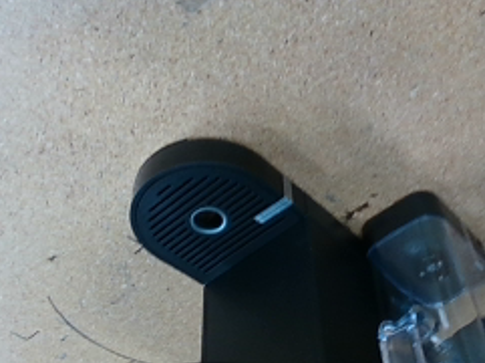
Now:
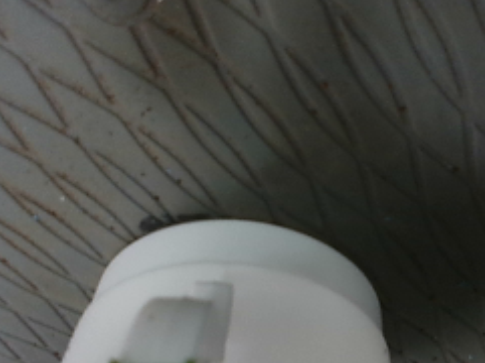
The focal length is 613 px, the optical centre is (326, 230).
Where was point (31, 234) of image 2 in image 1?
out of view
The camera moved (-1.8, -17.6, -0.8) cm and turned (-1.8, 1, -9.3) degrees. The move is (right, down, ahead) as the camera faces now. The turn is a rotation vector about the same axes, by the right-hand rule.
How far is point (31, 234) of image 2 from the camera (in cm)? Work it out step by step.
Same point in image 1: out of view, so can't triangulate
Depth by eye ≈ 12.4 cm
